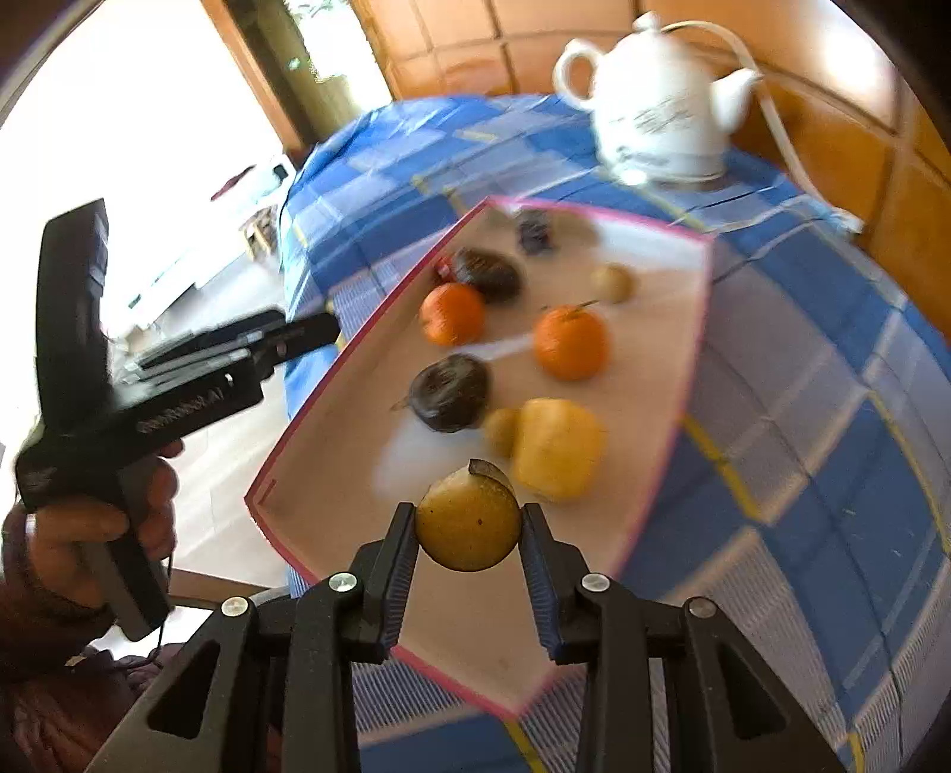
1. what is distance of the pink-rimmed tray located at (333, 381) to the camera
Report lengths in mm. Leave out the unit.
219
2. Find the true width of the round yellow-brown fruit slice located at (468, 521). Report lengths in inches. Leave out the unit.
1.3
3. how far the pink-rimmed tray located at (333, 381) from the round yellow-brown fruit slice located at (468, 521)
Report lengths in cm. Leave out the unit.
15.2
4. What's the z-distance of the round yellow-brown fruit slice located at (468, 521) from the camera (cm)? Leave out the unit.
10.5
